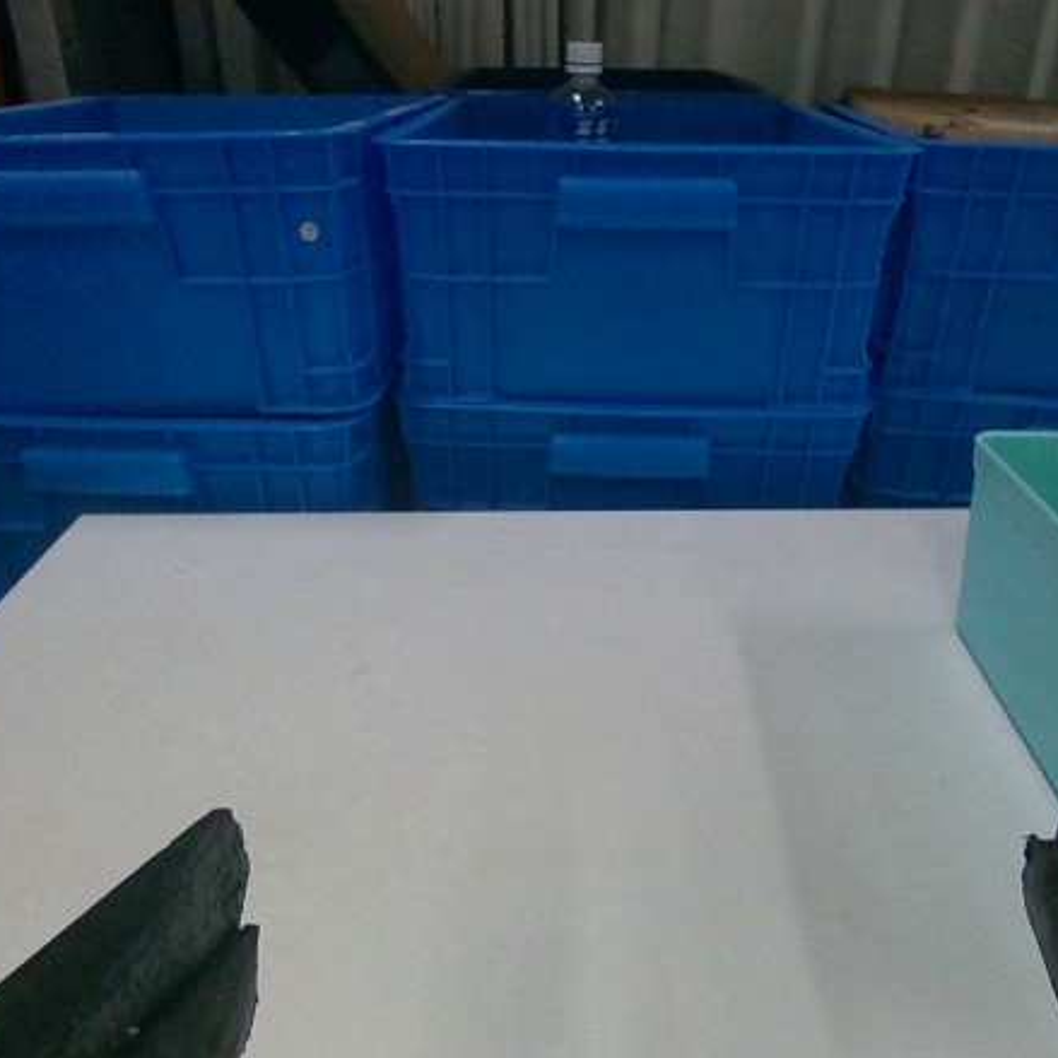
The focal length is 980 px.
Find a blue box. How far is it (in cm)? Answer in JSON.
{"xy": [680, 263], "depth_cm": 59.4}
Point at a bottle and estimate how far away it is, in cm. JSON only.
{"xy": [584, 107], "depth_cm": 83.2}
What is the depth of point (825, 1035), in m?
0.301
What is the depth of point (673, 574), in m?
0.554
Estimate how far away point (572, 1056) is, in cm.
29.4
